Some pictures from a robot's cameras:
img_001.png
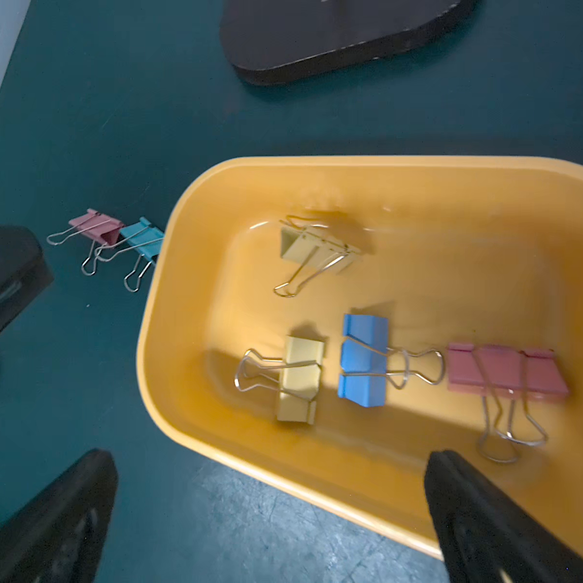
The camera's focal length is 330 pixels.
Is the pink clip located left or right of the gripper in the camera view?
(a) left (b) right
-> b
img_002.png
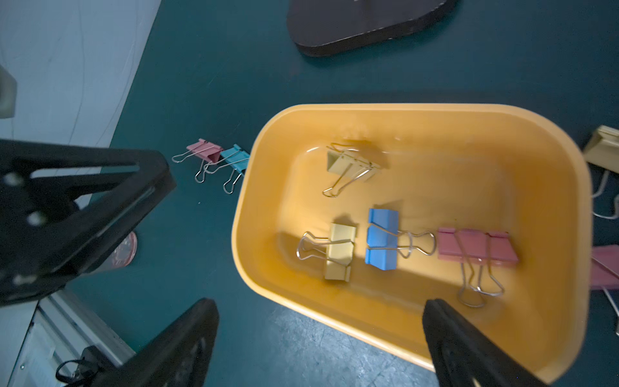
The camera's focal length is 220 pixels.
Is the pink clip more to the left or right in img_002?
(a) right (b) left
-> a
